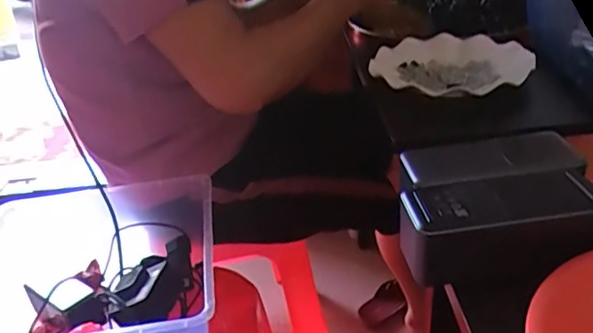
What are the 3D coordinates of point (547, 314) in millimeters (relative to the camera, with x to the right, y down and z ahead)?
(143, 85, 321)

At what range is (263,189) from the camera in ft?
2.90

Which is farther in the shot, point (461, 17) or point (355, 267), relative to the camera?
point (355, 267)

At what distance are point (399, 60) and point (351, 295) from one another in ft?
3.35

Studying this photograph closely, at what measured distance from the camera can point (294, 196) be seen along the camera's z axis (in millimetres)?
924

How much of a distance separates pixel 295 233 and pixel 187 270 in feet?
0.74

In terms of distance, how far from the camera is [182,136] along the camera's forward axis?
80.8 centimetres

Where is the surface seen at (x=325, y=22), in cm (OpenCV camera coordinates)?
(4.3, -21.2, 83.0)

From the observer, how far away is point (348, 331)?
1347 mm

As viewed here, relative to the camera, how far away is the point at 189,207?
0.82 metres

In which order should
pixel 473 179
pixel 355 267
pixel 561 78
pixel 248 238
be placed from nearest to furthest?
pixel 473 179 < pixel 561 78 < pixel 248 238 < pixel 355 267

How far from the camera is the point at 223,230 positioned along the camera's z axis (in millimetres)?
906

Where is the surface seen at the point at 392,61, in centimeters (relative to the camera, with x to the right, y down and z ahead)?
(11.9, -13.0, 69.9)

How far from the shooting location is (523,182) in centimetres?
40.2

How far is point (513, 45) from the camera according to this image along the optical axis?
0.69 meters

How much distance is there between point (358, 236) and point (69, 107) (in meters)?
0.97

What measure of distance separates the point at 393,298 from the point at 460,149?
0.99 meters

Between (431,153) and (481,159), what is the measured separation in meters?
0.04

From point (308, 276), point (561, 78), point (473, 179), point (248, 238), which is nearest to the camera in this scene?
point (473, 179)

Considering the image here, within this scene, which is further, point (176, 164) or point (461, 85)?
point (176, 164)

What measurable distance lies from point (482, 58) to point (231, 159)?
0.41m

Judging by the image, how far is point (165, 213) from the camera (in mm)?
835
